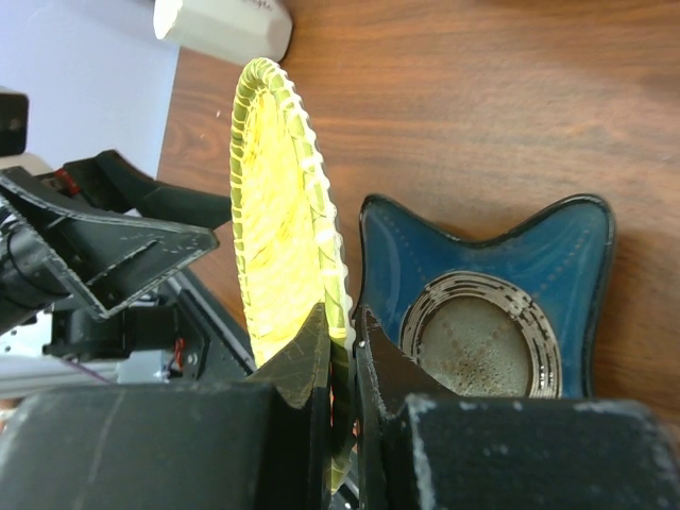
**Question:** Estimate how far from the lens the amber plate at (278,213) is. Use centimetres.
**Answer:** Approximately 20.7 cm.

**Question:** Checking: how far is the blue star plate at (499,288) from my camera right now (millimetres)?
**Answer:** About 223 mm from the camera.

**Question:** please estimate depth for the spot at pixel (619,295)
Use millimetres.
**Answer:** The spot at pixel (619,295) sits about 190 mm away.

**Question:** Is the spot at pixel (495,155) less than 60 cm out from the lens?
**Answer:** Yes

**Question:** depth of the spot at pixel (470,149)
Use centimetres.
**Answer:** I'd estimate 25.5 cm.

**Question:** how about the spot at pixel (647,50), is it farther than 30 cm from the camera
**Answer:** No

